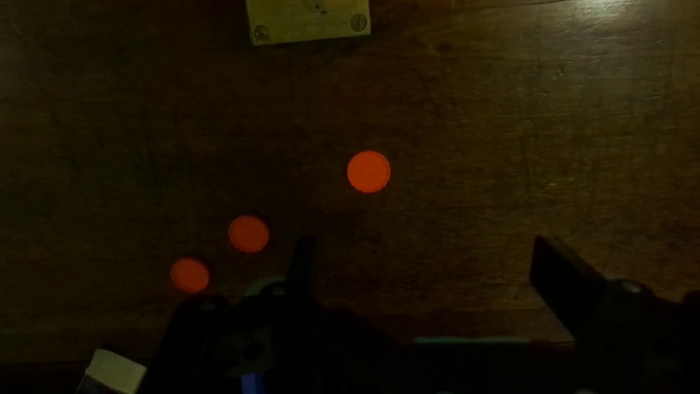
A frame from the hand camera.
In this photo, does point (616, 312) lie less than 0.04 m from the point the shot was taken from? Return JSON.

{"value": false}

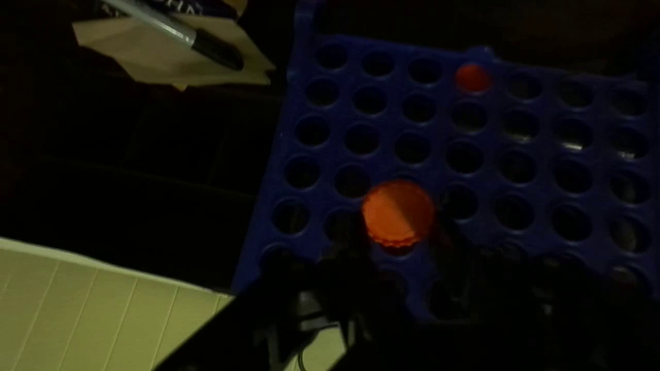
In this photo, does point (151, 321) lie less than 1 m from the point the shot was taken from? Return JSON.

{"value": true}

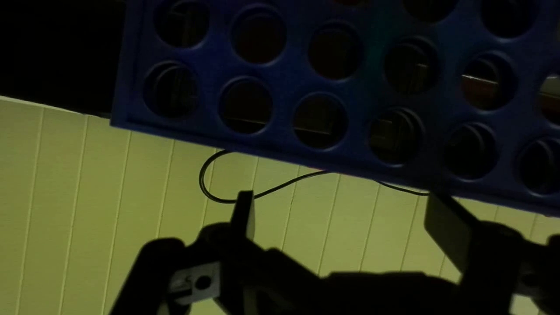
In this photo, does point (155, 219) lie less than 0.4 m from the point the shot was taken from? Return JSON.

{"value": false}

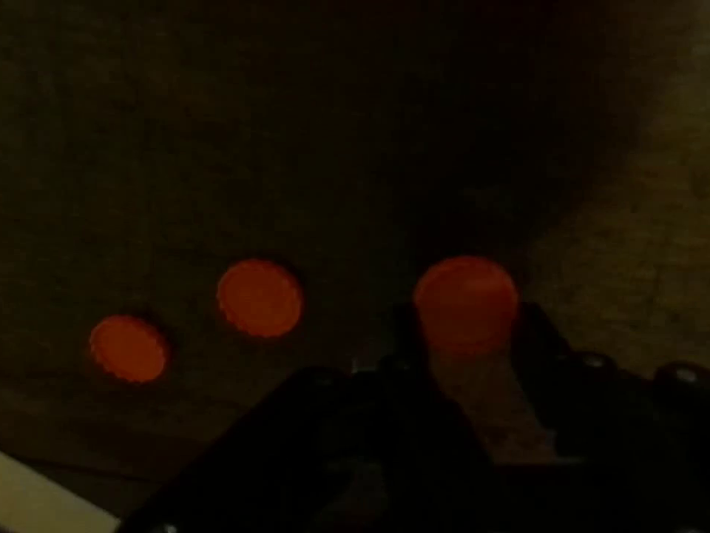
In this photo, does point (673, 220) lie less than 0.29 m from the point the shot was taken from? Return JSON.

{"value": true}

